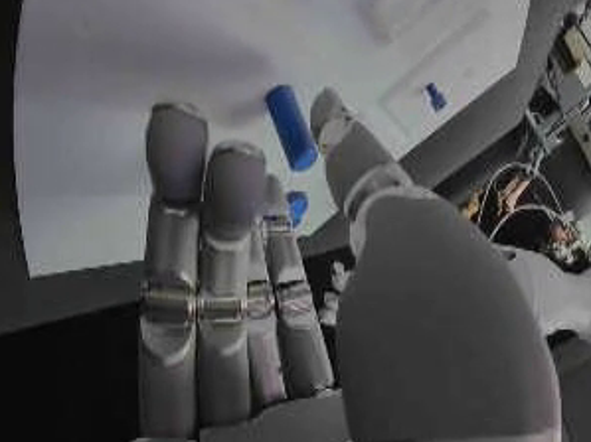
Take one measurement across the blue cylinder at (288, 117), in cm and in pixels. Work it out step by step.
Real span: about 4.2 cm
Edge pixels: (277, 87), (307, 168)
Span in pixels = sqrt((307 - 277)^2 + (168 - 87)^2) = 86 px
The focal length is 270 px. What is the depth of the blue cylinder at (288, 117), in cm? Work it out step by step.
Depth = focal length * real span / span in pixels = 270 * 4.2 / 86 = 13.2 cm
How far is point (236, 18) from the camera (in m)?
0.10
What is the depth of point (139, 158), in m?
0.13
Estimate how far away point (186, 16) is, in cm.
8.4
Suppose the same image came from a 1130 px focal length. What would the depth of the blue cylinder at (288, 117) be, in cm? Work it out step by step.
Depth = focal length * real span / span in pixels = 1130 * 4.2 / 86 = 55.2 cm
